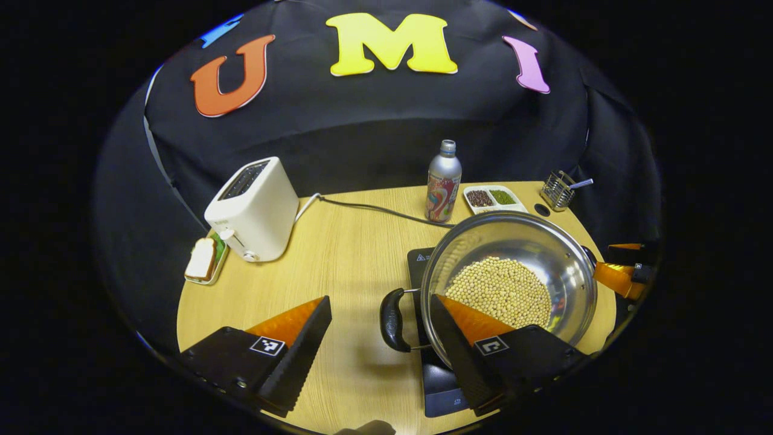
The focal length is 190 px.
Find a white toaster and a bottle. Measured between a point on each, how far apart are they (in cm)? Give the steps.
White toaster: at (250, 212), depth ≈ 25.6 cm
Bottle: at (444, 174), depth ≈ 30.5 cm
Offset in the image plane ≈ 32.2 cm
Depth offset = 30.5 - 25.6 = 4.9 cm
Straight-line distance = √(offset in the image plane² + depth offset²) = √(32.2² + 4.9²) = 32.6 cm
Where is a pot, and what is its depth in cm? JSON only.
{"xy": [505, 234], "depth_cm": 23.6}
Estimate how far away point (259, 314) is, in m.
0.25
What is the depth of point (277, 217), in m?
0.34
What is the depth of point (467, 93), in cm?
39.0
